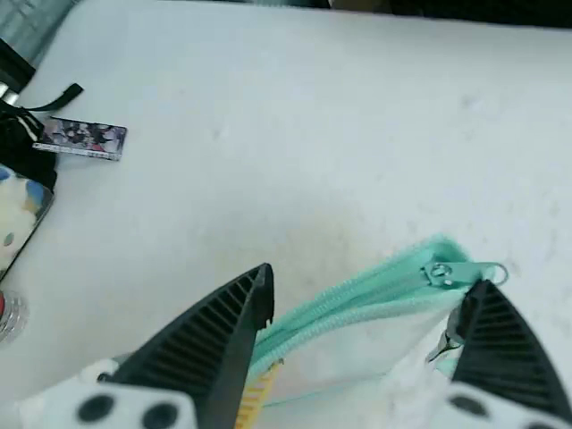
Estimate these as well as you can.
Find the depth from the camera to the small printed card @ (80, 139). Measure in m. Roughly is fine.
About 0.52 meters.
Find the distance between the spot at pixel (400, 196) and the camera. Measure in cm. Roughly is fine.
About 40 centimeters.
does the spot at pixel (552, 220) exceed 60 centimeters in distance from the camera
No.
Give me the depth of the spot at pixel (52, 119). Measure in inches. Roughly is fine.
About 21 inches.
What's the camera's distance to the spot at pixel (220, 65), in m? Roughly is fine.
About 0.55 meters.
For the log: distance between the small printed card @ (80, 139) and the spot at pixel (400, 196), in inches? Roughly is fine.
About 16 inches.
